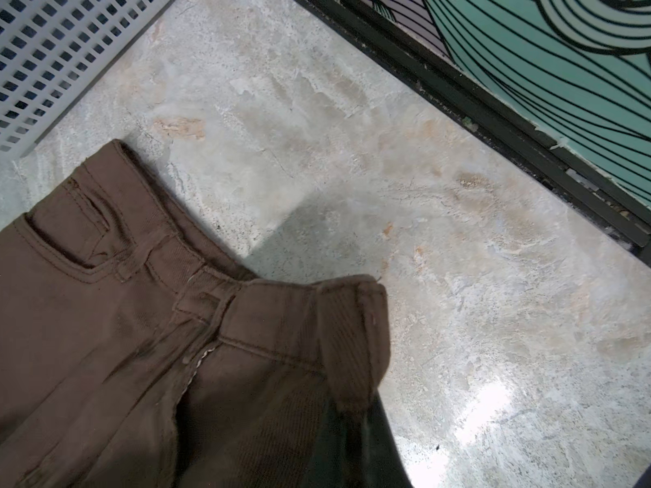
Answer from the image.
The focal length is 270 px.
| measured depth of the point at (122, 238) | 236 mm |
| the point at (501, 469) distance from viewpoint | 164 mm |
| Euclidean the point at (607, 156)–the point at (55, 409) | 450 mm |
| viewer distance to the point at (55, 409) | 213 mm |
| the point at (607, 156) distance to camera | 199 mm |
